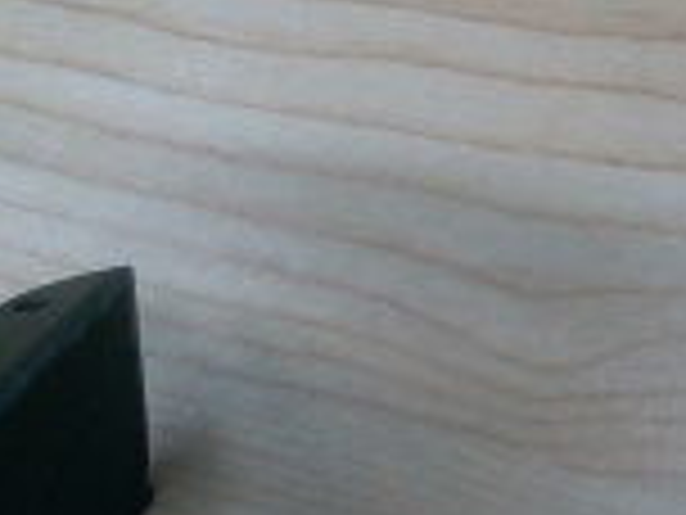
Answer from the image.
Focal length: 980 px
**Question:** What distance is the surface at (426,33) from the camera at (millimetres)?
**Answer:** 129

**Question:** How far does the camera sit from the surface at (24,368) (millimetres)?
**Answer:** 72

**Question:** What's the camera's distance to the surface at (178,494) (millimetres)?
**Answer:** 102

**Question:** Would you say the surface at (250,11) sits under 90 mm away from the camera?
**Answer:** nope

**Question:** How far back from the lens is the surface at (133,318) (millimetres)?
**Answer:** 89

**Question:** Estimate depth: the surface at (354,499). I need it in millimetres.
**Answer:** 100

